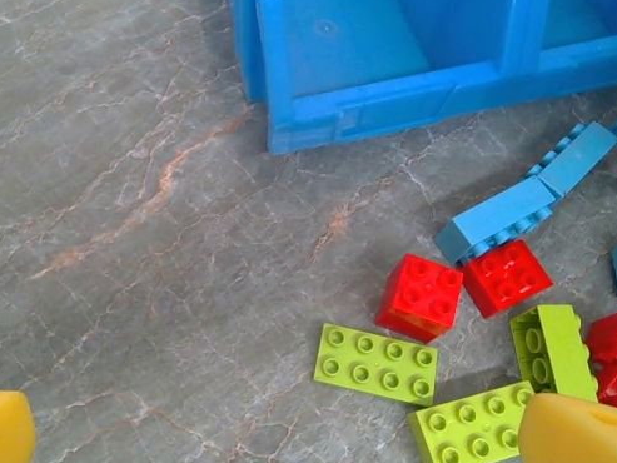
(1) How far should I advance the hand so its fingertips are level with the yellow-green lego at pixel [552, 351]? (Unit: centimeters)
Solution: Looks like 13.0 cm.
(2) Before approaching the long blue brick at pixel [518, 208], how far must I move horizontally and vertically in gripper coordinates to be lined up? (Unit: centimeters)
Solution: The alignment correction needed for the long blue brick at pixel [518, 208] in the end effector's frame is 13.9 cm right and 3.8 cm down.
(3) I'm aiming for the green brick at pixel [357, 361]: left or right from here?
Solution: Right, I think.
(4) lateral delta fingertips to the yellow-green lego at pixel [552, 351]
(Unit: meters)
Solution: 0.141 m right to line up with the yellow-green lego at pixel [552, 351].
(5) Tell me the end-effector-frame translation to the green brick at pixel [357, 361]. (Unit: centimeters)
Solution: The hand-frame displacement from the fingertips to the green brick at pixel [357, 361] is 4.4 cm right, 10.5 cm down and 14.0 cm forward.
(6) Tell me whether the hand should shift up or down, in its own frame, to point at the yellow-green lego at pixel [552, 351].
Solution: In the gripper frame, the vertical direction toward the yellow-green lego at pixel [552, 351] is down.
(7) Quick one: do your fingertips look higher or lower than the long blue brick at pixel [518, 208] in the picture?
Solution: The fingertips are lower in the picture.
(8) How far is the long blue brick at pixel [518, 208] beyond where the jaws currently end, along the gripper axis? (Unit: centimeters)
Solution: That'd be 19.3 cm.
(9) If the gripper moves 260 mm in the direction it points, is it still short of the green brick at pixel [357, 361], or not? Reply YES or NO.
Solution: NO
